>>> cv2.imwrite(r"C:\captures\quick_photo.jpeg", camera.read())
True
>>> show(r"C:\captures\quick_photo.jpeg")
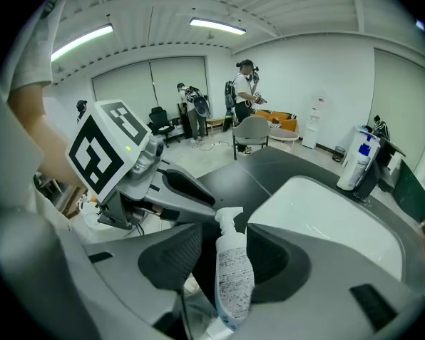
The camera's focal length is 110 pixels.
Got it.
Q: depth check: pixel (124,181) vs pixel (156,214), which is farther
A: Pixel (156,214).
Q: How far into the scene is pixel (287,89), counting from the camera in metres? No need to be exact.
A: 2.0 m.
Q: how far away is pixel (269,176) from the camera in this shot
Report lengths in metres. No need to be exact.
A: 0.3 m.
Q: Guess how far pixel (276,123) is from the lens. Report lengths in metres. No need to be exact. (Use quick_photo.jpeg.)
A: 2.4 m.
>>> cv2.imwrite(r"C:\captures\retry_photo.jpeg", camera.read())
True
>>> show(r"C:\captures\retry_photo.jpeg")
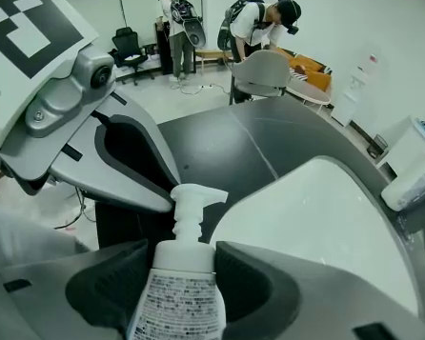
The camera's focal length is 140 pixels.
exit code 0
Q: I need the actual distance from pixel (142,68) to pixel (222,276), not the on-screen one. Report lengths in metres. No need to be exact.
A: 3.4 m.
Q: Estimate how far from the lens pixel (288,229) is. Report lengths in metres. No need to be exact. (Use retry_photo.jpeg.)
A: 0.2 m.
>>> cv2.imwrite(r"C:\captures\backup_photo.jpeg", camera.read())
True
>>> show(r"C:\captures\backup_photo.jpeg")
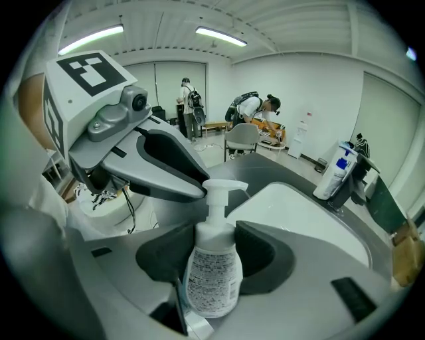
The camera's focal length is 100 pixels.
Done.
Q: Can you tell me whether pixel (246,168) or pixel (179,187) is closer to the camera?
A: Pixel (179,187).
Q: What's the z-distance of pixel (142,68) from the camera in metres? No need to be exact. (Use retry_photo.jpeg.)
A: 2.3 m.
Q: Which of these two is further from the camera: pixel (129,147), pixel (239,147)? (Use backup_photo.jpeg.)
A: Pixel (239,147).
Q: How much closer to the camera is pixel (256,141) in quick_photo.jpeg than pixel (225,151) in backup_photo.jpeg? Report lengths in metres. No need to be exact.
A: 0.4 m.
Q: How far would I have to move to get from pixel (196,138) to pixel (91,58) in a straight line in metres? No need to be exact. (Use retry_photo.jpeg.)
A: 0.2 m.
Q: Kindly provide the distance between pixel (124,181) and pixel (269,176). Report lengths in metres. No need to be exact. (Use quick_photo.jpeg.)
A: 0.3 m.
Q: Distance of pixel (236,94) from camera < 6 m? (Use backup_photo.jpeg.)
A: Yep.
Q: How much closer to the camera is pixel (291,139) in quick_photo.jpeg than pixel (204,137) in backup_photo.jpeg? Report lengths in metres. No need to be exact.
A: 1.9 m.
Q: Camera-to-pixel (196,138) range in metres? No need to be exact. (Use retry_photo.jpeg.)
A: 0.2 m.
